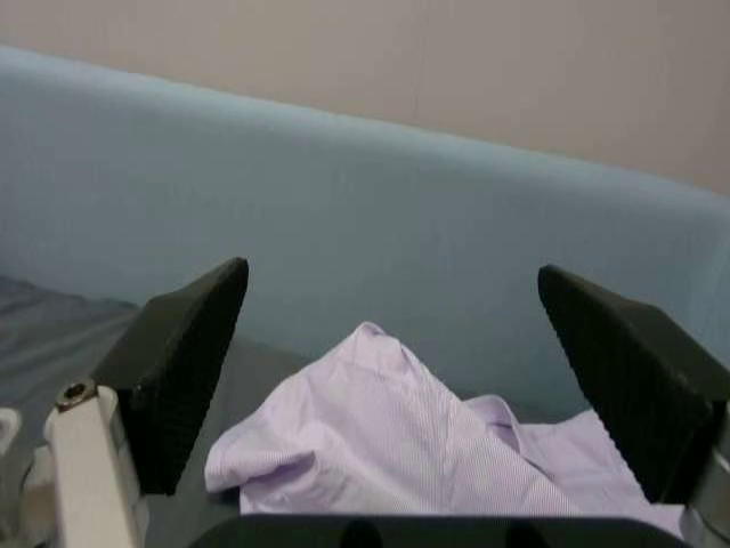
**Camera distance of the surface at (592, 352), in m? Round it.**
0.10 m

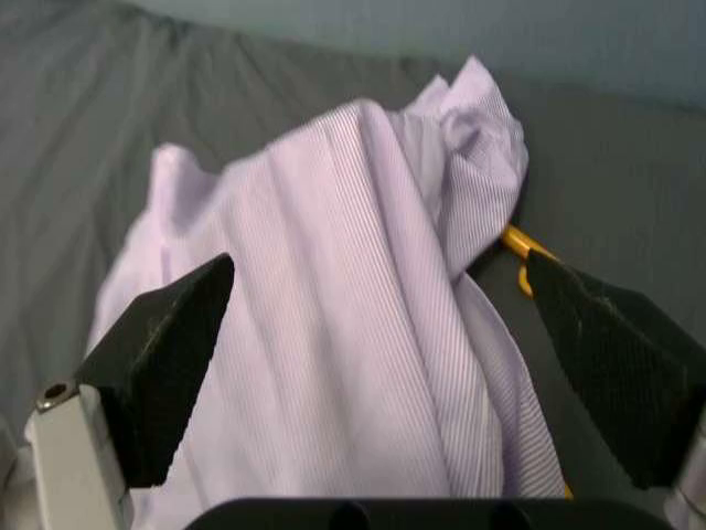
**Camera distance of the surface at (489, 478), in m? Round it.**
0.16 m

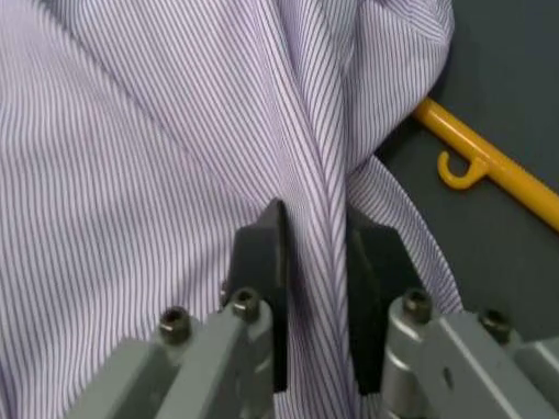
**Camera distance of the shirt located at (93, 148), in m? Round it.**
0.16 m

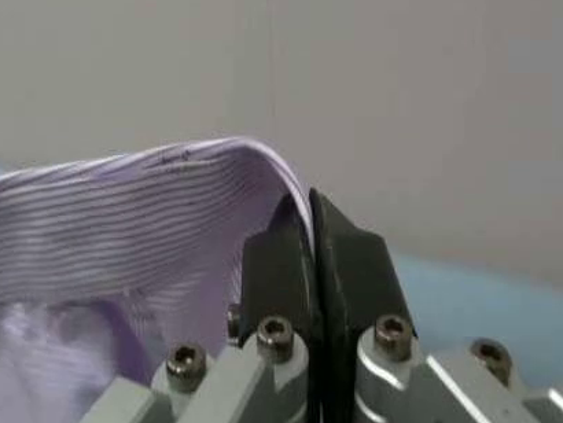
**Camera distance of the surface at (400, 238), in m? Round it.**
0.58 m

